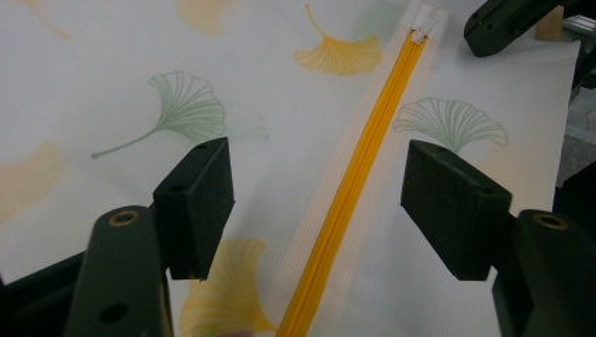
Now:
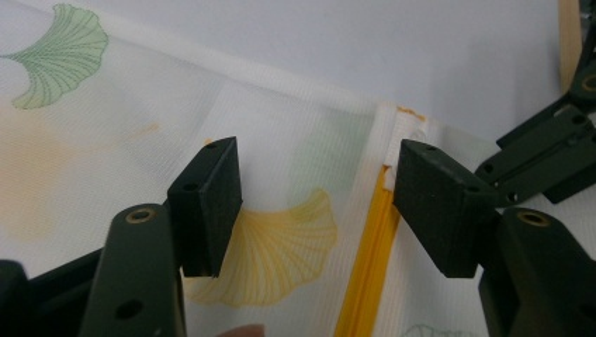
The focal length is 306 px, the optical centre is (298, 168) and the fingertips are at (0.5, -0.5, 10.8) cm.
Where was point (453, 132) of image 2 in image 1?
[456, 19]
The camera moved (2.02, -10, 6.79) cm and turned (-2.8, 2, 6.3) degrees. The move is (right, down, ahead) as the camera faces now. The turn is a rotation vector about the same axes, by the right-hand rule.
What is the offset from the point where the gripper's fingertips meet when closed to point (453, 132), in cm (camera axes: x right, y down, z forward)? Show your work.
Same point in image 1: (456, 19)
Lens distortion: small
Without the rotation = (456, 19) rotated by (2.8, -2, -6.3) degrees = (429, -14)
Parallax in y = -14 − 132 = -146 px
Pixels from centre = -14 − 168 = -182 px
Depth = (focal length × move down − pixels from centre × move ahead) ÷ parallax = (306 × (-10) − (-182) × 6.79) ÷ (-146) = (-3060 − (-1235.78)) ÷ (-146) = -1824.22 ÷ (-146) = 12.5 cm
Right of the camera = (x − centre x) × depth ÷ focal length = (453 − 298) × 12.5 ÷ 306 = 6.3 cm
Down from the camera = (y − centre y) × depth ÷ focal length = (132 − 168) × 12.5 ÷ 306 = -1.5 cm
Offset = (right, down, depth) − fingertips = (6.3, -1.5, 12.5) − (0.5, -0.5, 10.8) = (5.8, -1.0, 1.7) cm
Between the fingers? no
